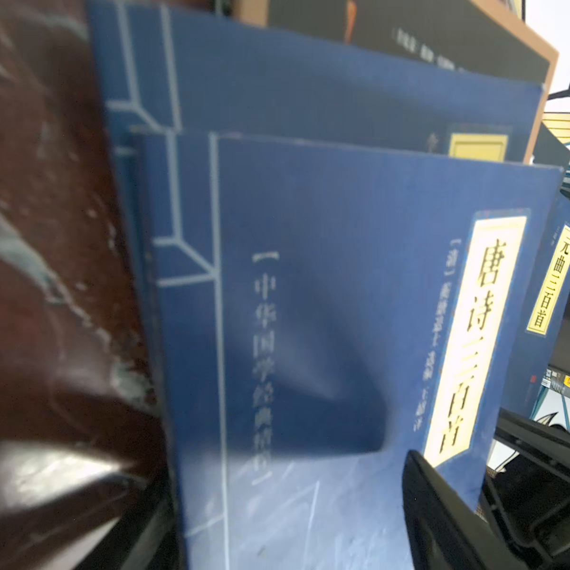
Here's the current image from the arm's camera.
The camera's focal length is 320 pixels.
| left/right shift for the large navy book at 374,321 | 2.0 cm to the right |
| the large navy book at 374,321 camera distance | 8.3 cm |
| the large navy book at 374,321 up/down from approach axis (gripper frame) | 4.2 cm up |
